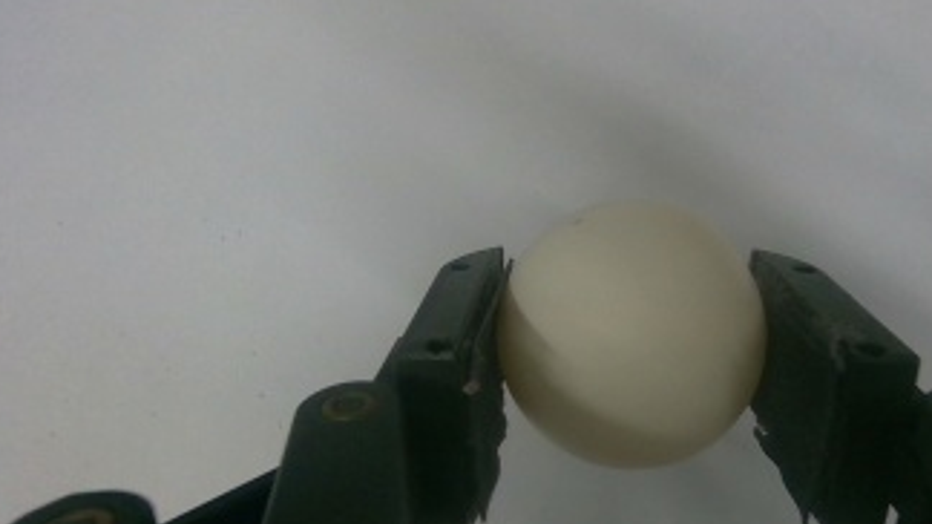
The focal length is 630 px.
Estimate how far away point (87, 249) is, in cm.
15.7
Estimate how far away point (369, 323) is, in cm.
15.5
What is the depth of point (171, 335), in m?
0.154
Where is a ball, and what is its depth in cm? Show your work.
Location: (634, 323)
Edges: (538, 241), (725, 428)
Size in pixels = √((725 - 538)² + (428 - 241)²) = 264 px
True size ≈ 3.7 cm
Distance from the camera = focal length · true size / size in pixels = 630 · 3.7 / 264 = 8.8 cm
